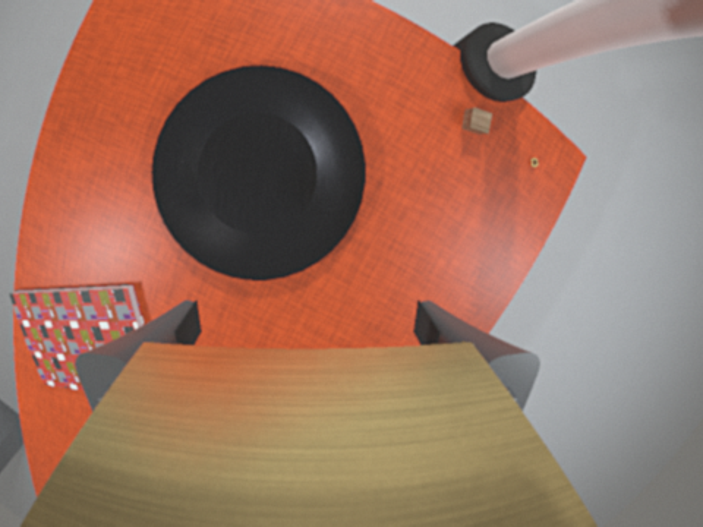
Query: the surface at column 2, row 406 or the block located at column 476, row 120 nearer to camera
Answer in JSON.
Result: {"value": "block located at column 476, row 120"}
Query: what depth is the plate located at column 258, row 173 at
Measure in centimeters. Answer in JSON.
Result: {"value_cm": 32.5}
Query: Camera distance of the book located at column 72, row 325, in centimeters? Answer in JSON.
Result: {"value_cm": 34.1}
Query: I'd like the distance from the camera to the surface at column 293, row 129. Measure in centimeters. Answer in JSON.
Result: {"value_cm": 31.5}
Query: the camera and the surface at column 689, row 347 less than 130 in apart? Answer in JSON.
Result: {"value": true}
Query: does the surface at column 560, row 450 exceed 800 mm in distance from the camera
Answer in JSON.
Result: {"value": true}
